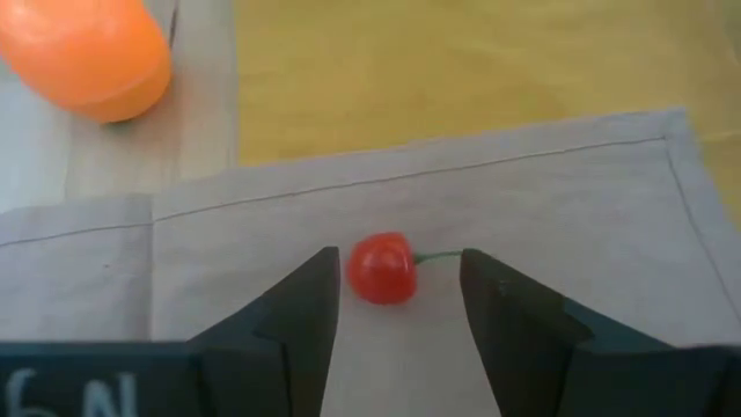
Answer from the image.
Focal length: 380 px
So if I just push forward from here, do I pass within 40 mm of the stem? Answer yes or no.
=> yes
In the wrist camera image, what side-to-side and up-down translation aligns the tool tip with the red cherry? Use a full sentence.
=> Lining up the fingers on the red cherry means moving them 6 mm left and 10 mm down.
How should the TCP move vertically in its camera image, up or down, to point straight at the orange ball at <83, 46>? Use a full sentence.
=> Judging by the wrist camera, the tool tip reaches alignment with the orange ball at <83, 46> by moving up.
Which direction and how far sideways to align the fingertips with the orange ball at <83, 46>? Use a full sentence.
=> To be in line with the orange ball at <83, 46>, the fingertips should slide 109 mm left.
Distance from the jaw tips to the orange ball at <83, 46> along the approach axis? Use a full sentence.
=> Looking down the gripper's axis, the fingertips are behind the orange ball at <83, 46> by 45 mm.
